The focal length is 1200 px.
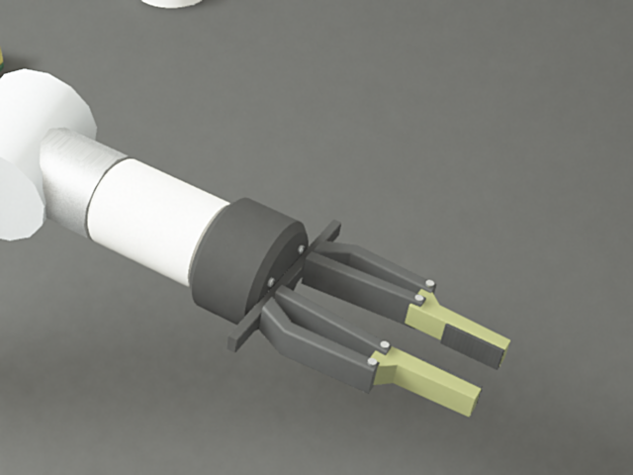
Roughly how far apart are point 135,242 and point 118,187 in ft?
0.108

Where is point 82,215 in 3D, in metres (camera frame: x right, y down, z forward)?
(-0.134, -0.013, 0.688)

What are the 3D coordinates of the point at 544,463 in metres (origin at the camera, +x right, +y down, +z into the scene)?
(0.159, 0.158, 0.838)

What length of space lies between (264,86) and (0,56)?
25.4cm

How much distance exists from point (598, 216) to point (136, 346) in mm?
408

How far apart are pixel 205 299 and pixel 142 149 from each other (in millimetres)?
437

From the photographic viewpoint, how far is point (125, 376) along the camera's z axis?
0.887 m

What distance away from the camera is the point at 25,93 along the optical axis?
2.348 ft

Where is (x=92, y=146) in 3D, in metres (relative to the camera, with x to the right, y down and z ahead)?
(-0.131, -0.053, 0.701)

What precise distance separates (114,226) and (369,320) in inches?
12.01

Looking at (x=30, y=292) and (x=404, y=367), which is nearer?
(x=404, y=367)

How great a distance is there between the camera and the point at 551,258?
0.987 meters

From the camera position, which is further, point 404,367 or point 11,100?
point 11,100

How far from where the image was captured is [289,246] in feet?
2.172

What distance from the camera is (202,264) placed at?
25.77 inches

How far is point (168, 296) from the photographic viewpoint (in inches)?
37.26

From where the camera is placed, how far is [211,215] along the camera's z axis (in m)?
0.669

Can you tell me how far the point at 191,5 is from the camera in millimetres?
1247

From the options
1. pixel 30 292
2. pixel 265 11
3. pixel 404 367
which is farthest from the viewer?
pixel 265 11

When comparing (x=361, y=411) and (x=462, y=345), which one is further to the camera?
(x=361, y=411)

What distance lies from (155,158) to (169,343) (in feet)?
0.722

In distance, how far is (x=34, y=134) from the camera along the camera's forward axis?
69.8 cm

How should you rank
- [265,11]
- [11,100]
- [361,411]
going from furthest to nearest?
[265,11] → [361,411] → [11,100]
